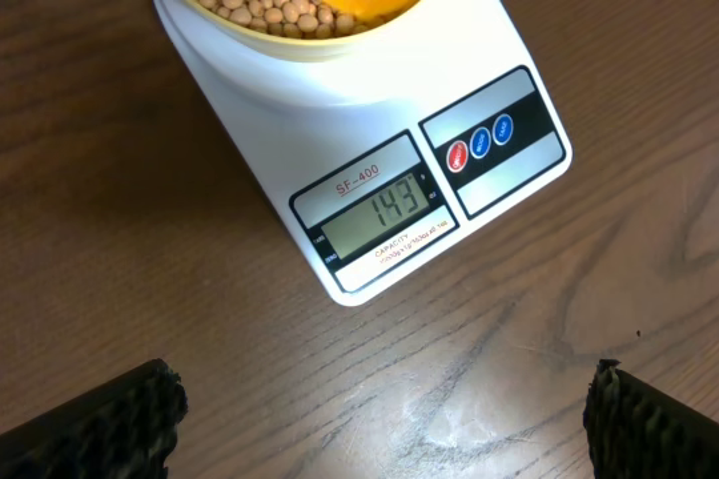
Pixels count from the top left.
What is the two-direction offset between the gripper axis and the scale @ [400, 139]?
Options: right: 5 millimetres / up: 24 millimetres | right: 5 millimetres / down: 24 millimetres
right: 5 millimetres / up: 24 millimetres
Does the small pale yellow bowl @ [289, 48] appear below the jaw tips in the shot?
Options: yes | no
no
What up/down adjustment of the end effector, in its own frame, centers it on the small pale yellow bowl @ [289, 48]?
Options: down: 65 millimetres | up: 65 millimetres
up: 65 millimetres
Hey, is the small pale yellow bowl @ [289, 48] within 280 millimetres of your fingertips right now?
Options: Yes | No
Yes
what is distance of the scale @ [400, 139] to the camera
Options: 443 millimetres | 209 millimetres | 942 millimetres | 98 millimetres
209 millimetres
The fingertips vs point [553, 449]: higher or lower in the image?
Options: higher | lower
higher
